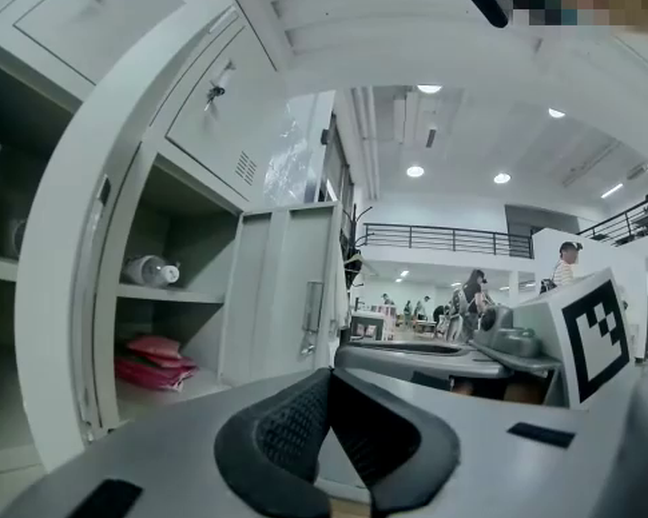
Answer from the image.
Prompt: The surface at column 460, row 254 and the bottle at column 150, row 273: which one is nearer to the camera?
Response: The bottle at column 150, row 273.

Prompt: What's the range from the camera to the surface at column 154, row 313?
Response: 56.4 cm.

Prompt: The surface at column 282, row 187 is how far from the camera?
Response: 80.4 cm.

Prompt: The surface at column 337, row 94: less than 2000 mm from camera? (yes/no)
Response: No.

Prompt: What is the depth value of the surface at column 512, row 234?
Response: 502.9 cm.

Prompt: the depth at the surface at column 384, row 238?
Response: 642.8 cm.

